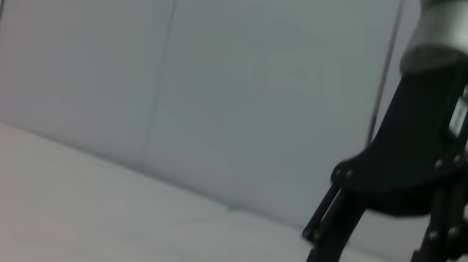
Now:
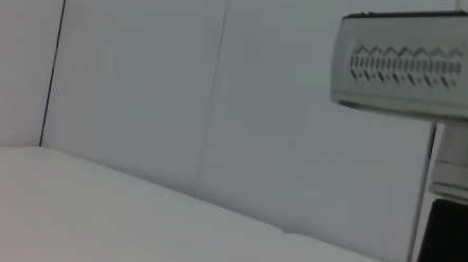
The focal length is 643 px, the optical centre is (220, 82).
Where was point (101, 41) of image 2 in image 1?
[47, 11]
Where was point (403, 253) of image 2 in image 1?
hidden
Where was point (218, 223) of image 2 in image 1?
[165, 200]
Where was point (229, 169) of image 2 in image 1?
[176, 146]
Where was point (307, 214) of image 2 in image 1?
[251, 192]
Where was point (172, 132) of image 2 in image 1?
[119, 107]
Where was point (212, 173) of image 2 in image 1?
[159, 149]
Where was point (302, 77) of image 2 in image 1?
[251, 58]
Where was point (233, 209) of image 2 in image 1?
[179, 185]
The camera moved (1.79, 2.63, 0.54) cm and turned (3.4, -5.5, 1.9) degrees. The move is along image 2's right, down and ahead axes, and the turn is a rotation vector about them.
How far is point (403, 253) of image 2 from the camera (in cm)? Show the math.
Same point in image 1: hidden, so can't triangulate
Estimated depth ≈ 87.1 cm
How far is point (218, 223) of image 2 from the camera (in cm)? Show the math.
Same point in image 1: (165, 200)
Lens distortion: small
With the camera's turn undone = (165, 200) rotated by (-3.4, 5.5, -1.9) degrees = (231, 240)
Shift in y = 240 − 223 = 17 px
Pixels from centre = 240 − 82 = 158 px
Depth = (focal length × move down − pixels from centre × move ahead) / shift = (643 × 2.63 − 158 × 0.54) / 17 = (1691.09 − 85.32) / 17 = 1605.77 / 17 = 94.5 cm
